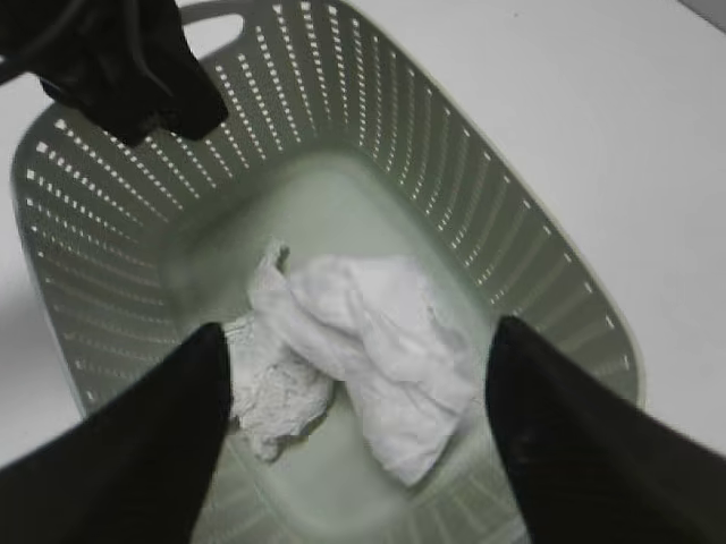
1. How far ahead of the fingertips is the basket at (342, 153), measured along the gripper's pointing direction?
23.0 cm
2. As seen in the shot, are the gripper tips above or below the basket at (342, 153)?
below
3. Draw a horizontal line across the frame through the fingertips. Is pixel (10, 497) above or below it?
below
